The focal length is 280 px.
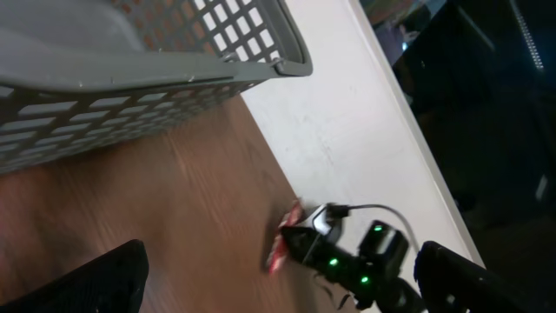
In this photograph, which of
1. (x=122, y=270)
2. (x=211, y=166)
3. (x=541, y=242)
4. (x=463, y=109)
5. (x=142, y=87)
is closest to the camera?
(x=122, y=270)

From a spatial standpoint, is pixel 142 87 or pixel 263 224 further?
pixel 263 224

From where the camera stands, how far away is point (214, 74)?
164mm

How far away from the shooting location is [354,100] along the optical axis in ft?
2.32

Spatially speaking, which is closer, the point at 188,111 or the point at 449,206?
the point at 188,111

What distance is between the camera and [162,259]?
0.39 meters

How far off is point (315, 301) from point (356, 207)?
0.853ft

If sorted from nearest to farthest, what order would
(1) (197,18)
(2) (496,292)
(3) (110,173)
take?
(2) (496,292) → (3) (110,173) → (1) (197,18)

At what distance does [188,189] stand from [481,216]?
3.41m

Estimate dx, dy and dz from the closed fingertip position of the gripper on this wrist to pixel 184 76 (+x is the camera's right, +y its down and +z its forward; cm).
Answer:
(-4.6, -7.3, 4.4)

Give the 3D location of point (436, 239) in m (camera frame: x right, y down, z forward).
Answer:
(0.415, 0.219, 0.743)

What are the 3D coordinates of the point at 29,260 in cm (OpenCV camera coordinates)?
(-24.5, 10.1, 27.4)

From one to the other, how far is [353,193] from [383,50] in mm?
374

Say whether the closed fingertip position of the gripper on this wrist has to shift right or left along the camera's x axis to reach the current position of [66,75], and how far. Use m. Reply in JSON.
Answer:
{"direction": "left", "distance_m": 0.066}

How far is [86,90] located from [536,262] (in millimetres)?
1884

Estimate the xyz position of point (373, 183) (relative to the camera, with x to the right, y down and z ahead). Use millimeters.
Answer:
(247, 72, 750)

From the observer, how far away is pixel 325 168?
776 mm

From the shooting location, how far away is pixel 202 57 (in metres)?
0.16

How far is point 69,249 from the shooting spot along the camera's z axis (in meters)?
0.30

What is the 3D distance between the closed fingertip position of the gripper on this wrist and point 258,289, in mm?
488

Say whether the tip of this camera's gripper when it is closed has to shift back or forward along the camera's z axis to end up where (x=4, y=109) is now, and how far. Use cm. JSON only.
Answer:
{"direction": "forward", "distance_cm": 3.1}

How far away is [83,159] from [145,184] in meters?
0.09

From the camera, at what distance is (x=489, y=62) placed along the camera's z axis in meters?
2.56

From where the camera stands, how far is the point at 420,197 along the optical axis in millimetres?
727

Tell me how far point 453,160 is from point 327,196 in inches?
104.89

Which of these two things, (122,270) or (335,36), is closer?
(122,270)

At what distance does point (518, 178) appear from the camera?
2763 mm
